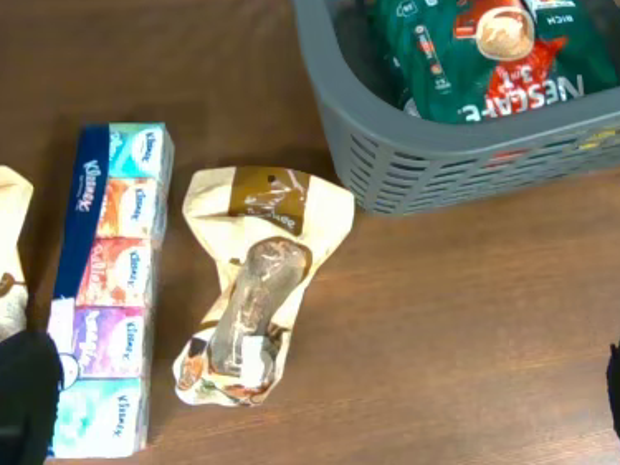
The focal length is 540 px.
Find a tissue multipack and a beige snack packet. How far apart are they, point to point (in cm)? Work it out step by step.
Tissue multipack: at (124, 158), depth ≈ 46.3 cm
Beige snack packet: at (268, 215), depth ≈ 46.7 cm
Offset across the image ≈ 13.4 cm
Depth offset = 46.7 − 46.3 = 0.4 cm
Distance = √(offset across the image² + depth offset²) = √(13.4² + 0.4²) = 13.4 cm
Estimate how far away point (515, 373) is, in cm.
48.0
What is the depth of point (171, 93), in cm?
55.5
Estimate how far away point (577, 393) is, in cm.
47.9
